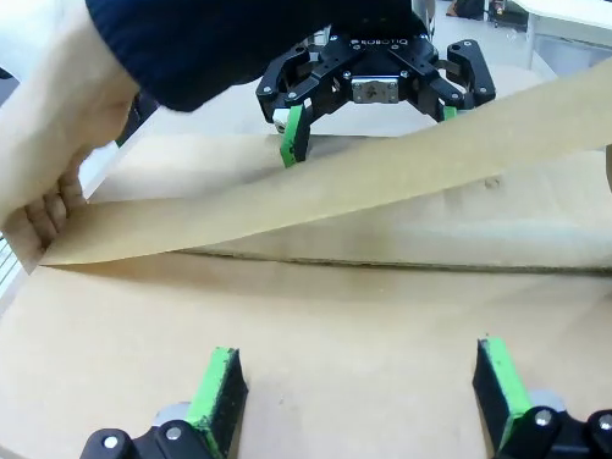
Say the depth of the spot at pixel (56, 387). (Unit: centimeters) Estimated at 14.6cm.
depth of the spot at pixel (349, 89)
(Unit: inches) About 11.2in from the camera.
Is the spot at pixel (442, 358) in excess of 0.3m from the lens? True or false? False.
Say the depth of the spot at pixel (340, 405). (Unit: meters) I'd say 0.137m.
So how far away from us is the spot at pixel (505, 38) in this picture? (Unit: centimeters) Roughly 340.1cm from the viewpoint.
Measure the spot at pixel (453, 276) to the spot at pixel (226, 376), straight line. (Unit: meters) Close to 0.113m.
